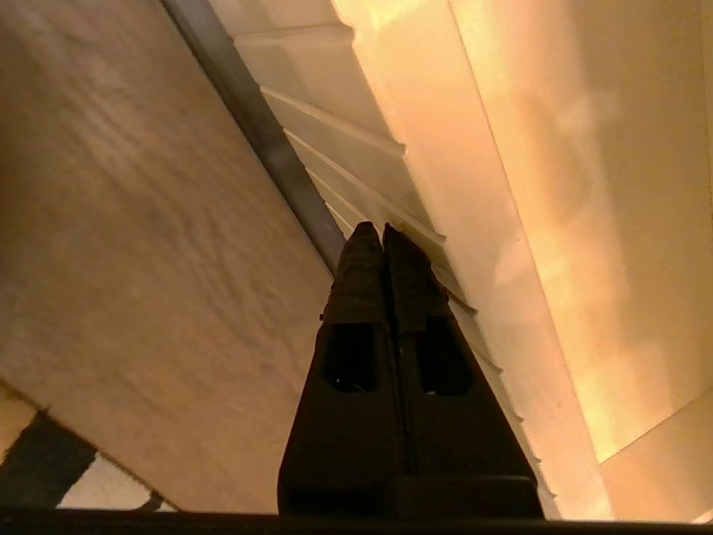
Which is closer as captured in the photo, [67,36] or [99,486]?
[67,36]

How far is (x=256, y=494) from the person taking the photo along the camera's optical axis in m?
0.674

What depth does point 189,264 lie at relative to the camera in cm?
51.0

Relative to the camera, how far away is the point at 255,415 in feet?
2.036

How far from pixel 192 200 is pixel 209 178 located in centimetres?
2.9

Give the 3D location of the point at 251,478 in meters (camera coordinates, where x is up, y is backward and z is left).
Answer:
(-0.295, -0.659, 0.149)

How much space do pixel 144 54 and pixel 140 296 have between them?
242 millimetres

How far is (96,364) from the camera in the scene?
1.671 ft

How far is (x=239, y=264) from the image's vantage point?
532 millimetres

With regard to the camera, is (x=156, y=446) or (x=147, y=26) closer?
(x=147, y=26)

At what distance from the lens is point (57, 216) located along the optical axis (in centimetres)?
44.2

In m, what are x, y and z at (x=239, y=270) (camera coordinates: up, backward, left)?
(-0.003, -0.536, 0.135)

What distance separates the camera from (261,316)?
0.568 meters

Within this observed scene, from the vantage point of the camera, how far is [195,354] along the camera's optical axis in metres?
0.553

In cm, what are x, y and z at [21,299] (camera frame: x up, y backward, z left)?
(-3.1, -45.6, 33.6)

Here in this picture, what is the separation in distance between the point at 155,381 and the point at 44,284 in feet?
0.540

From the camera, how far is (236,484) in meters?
0.652

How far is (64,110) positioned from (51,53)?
0.047 meters

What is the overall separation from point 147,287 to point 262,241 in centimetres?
13.3

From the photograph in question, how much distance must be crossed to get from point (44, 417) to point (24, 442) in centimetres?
3.6
